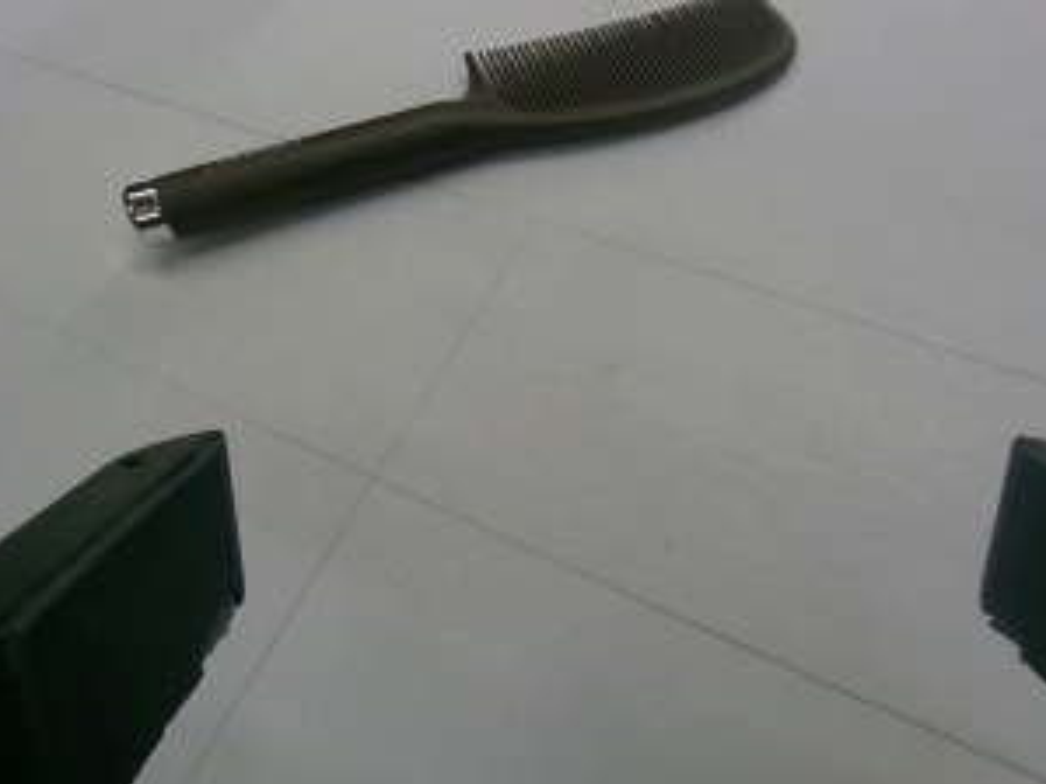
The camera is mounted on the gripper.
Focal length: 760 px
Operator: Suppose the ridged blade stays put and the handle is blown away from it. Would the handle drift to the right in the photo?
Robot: no
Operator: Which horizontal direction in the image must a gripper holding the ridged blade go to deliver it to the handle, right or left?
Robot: left
